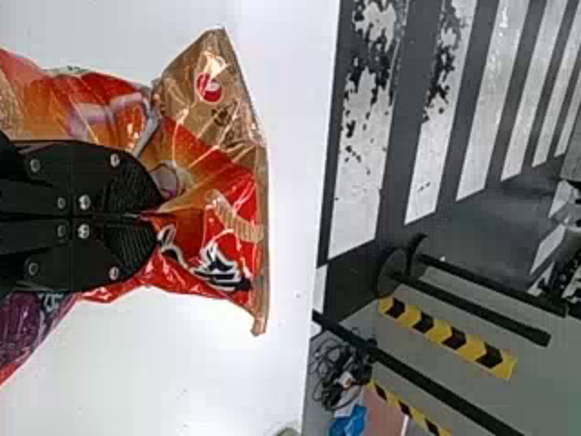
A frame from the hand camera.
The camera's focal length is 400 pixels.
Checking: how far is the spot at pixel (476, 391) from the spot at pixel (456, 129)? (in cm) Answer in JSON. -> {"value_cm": 157.2}
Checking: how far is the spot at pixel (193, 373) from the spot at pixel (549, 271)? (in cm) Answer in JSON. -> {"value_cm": 859.0}
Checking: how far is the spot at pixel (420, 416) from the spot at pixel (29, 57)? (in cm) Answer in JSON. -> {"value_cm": 273.7}
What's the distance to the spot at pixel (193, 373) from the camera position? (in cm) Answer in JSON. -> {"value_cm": 44.6}
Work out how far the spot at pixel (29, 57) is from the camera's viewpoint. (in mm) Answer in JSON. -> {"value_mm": 252}
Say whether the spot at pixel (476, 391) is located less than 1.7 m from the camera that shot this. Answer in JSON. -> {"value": false}
